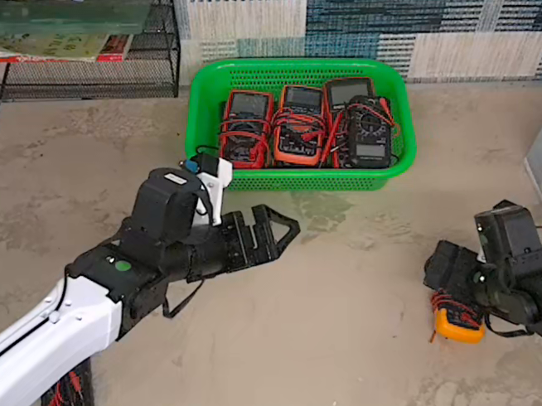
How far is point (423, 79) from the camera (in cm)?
127.3
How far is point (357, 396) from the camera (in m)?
0.867
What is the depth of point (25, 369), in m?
0.486
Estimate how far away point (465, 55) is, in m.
1.229
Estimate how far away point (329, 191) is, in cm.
106.2
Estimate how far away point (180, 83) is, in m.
1.144
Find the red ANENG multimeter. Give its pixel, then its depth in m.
(343, 92), 1.085 m
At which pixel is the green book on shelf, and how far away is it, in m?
(29, 27), 0.964 m
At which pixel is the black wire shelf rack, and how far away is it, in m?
(157, 60), 1.034 m
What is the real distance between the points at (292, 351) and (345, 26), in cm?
59.5
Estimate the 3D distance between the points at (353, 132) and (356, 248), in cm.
18.7
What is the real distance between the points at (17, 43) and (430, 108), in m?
0.751
